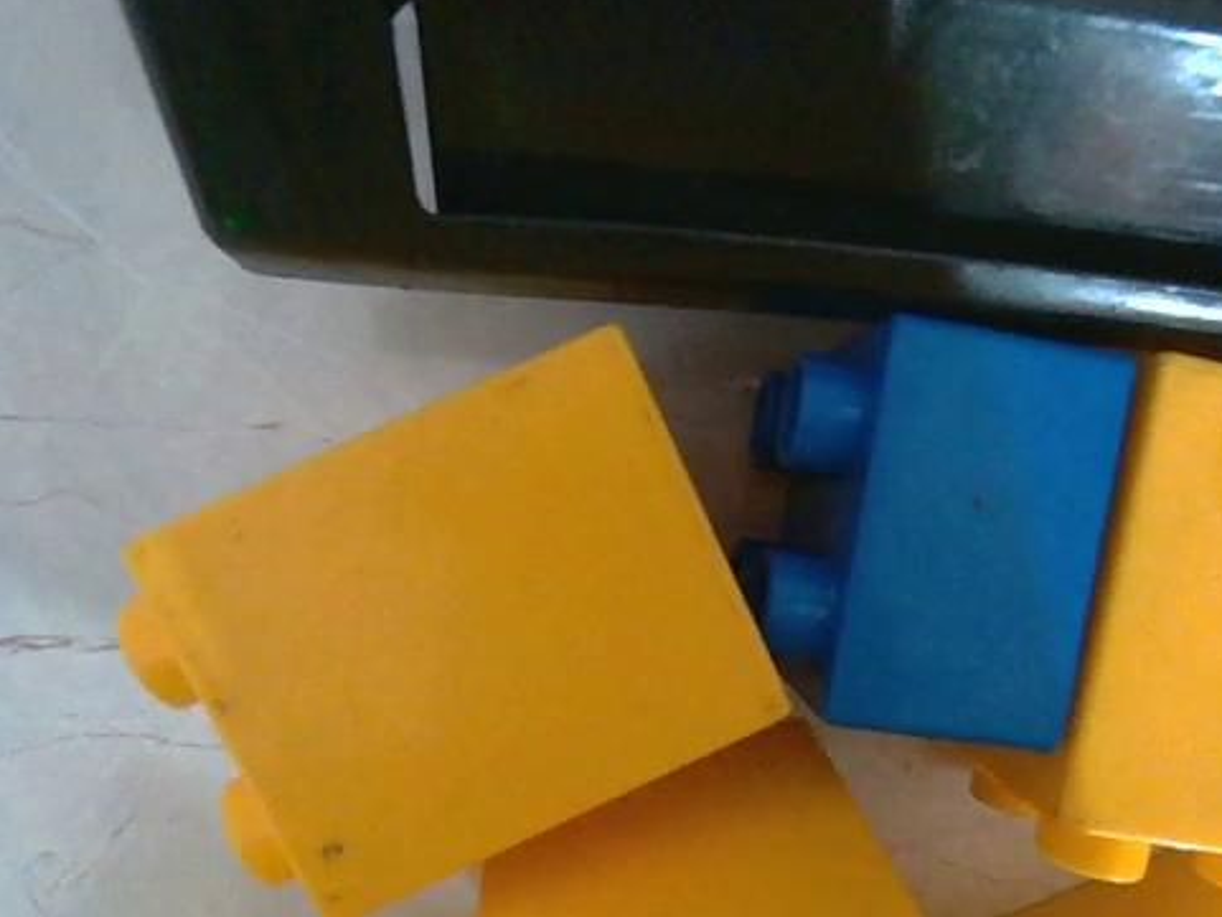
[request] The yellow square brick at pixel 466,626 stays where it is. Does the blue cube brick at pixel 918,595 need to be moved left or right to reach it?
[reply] left
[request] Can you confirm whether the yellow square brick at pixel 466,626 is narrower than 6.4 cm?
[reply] yes
